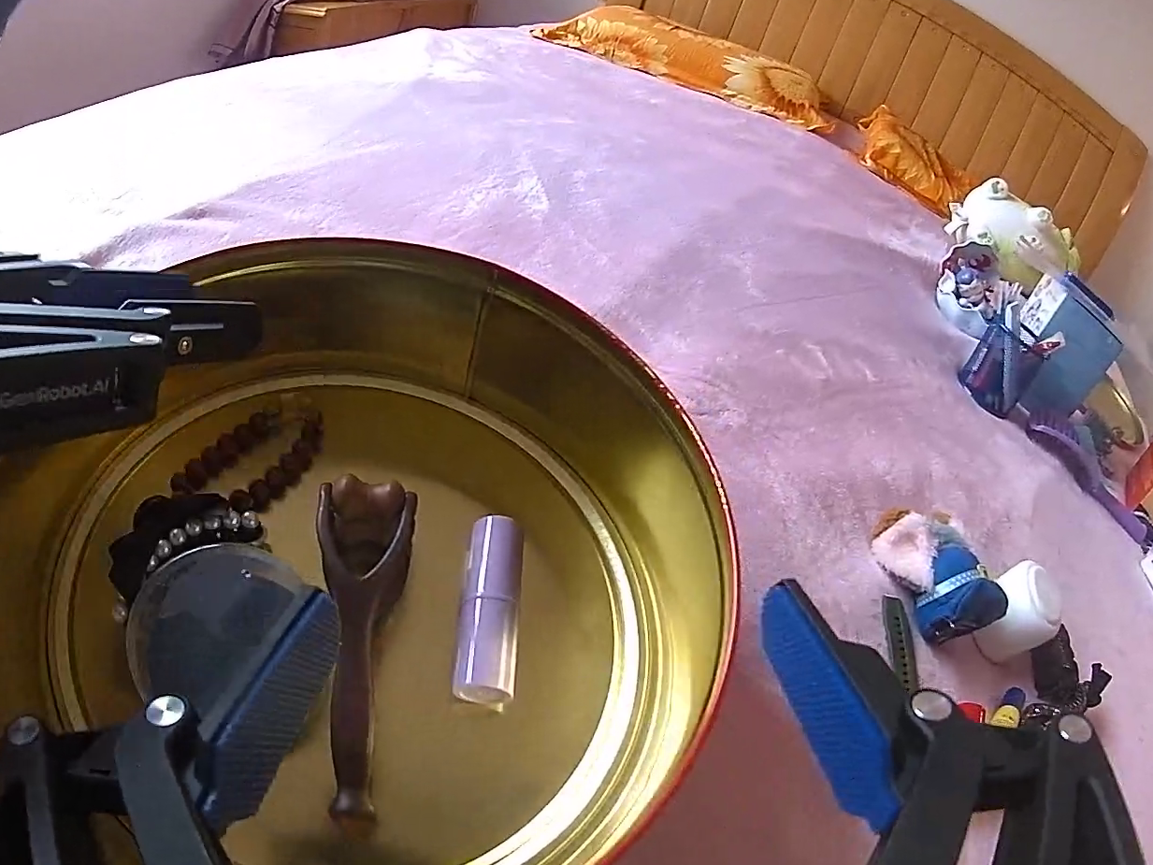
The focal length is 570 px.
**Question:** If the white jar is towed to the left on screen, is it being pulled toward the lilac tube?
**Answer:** yes

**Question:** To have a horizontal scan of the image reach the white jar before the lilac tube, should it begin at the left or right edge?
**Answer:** right

